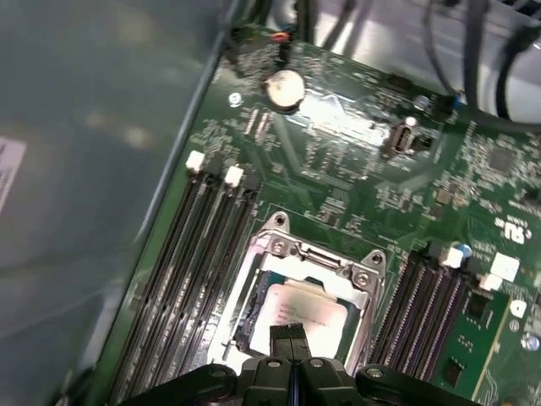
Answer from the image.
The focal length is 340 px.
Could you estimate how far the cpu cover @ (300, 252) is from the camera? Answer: 17.4 cm
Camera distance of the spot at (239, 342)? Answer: 17.3 cm
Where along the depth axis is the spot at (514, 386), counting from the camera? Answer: 17.7 cm
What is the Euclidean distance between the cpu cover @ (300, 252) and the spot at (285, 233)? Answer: 1.2 cm
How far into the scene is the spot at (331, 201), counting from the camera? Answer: 18.0 cm
